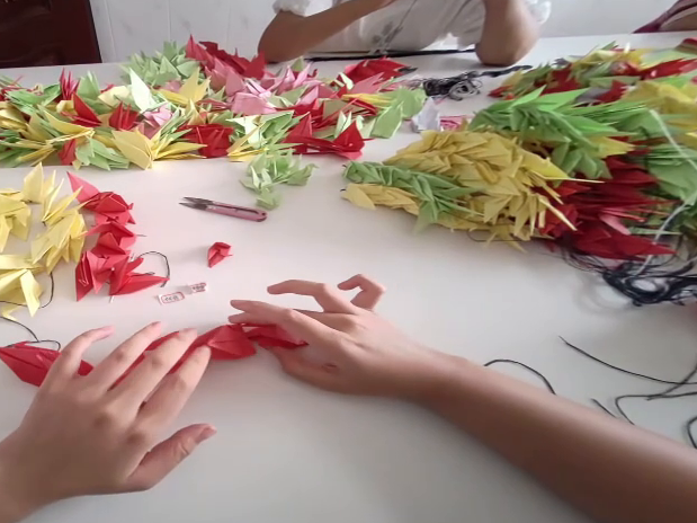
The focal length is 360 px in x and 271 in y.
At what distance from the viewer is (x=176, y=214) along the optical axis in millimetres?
381

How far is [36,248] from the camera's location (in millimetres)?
264

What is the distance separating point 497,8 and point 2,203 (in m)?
0.897

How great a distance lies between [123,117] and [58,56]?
128.7 centimetres

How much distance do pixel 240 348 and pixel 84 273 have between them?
0.533 ft

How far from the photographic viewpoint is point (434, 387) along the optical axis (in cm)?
28.9

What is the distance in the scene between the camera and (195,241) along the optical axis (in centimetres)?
35.9

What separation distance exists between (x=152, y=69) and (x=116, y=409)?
0.822m

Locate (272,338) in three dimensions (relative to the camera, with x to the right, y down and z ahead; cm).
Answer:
(-5.6, 8.4, 30.2)

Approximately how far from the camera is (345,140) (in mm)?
535

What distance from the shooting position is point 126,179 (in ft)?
1.315

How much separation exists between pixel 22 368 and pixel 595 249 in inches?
21.45

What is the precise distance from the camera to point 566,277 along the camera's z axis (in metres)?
0.476

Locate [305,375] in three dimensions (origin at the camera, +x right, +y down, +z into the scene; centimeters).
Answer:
(-2.9, 11.2, 28.3)

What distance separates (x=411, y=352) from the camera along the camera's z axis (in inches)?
11.50

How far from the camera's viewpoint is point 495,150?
17.09 inches

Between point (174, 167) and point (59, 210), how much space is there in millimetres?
189

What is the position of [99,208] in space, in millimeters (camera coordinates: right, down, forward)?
(-248, -78, 319)
